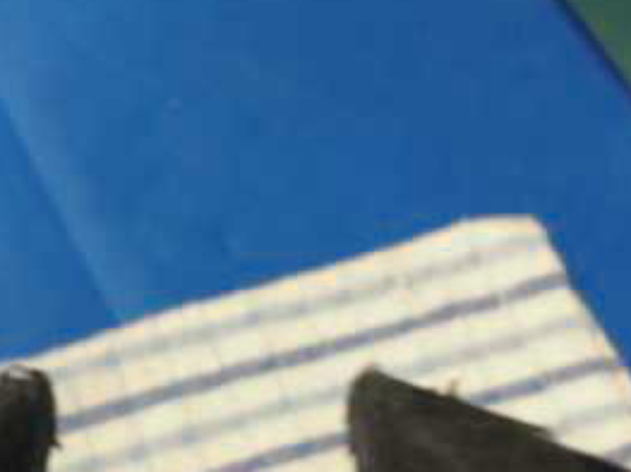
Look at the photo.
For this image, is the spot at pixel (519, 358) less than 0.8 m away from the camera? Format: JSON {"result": true}
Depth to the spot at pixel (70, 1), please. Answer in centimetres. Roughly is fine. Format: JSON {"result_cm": 50}
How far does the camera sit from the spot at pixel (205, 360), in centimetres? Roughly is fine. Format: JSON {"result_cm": 41}
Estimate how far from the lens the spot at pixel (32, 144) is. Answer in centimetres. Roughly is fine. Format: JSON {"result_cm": 46}
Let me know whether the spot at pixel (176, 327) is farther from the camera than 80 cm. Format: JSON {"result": false}
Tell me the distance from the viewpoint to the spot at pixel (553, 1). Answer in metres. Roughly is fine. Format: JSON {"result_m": 0.51}
